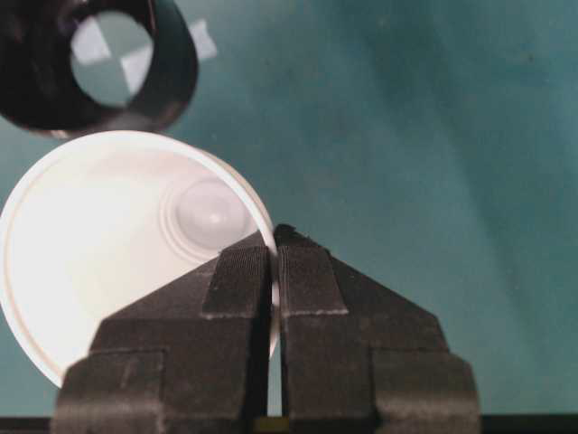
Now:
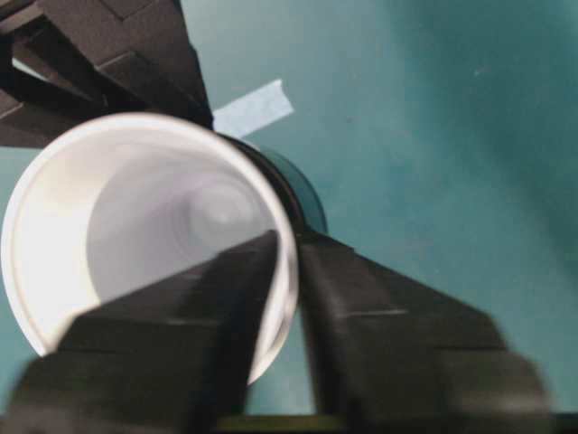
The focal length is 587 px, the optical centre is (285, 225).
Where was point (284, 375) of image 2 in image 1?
hidden
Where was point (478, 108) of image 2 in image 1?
[380, 55]
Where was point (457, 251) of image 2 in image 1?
[360, 181]
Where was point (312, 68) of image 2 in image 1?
[235, 13]
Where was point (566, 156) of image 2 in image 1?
[454, 99]
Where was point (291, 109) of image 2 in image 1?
[216, 52]
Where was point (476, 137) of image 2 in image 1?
[378, 80]
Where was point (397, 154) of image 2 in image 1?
[310, 94]
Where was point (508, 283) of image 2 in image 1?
[402, 209]
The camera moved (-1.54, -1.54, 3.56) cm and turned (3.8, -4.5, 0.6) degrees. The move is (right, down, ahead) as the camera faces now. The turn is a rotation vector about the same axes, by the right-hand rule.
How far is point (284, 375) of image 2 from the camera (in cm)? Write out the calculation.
Match in image 1: hidden, so can't triangulate
Depth ~ 28.8 cm
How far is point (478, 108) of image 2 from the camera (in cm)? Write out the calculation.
Match in image 1: (380, 55)
Lens distortion: small
With the camera's turn undone = (380, 55) rotated by (-3.8, 4.5, -0.6) degrees = (424, 93)
Parallax in x = 424 - 478 = -54 px
Pixels from centre = 424 - 285 = 139 px
Depth = (focal length * move right - pixels from centre * move ahead) / parallax = (587 * (-1.54) - 139 * 3.56) / (-54) = (-903.98 - 494.84) / (-54) = -1398.82 / (-54) = 25.9 cm
